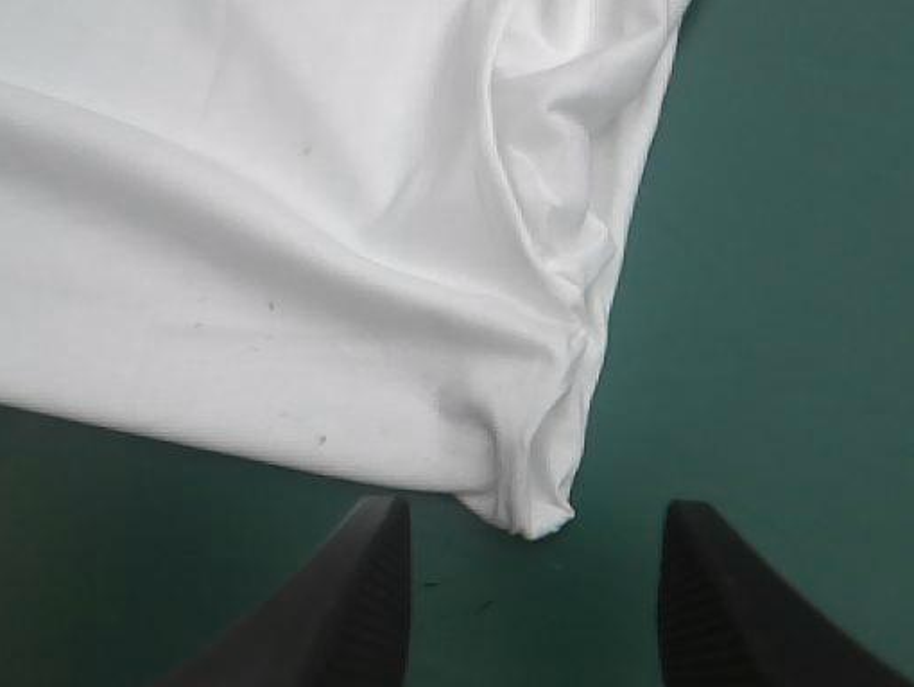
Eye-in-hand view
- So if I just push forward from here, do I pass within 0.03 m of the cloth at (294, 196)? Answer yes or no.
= no
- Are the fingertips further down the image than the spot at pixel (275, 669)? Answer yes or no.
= no
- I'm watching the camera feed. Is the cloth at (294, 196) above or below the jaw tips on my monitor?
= above
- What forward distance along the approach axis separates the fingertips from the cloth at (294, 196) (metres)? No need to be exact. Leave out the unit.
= 0.21
